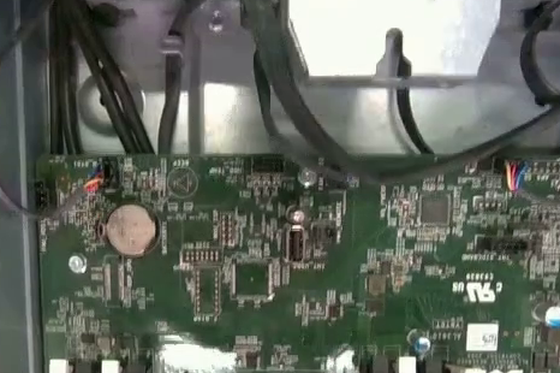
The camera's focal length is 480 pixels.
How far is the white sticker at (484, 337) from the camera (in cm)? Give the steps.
Physical size ≈ 1.3 cm
Endpoints: (466, 337), (498, 337)
Size in pixels = 498 - 466 = 32 px
Distance from the camera = focal length * physical size / size in pixels = 480 * 1.3 / 32 = 19.5 cm
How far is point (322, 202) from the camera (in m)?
0.194
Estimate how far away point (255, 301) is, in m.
0.198
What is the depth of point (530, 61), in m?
0.175
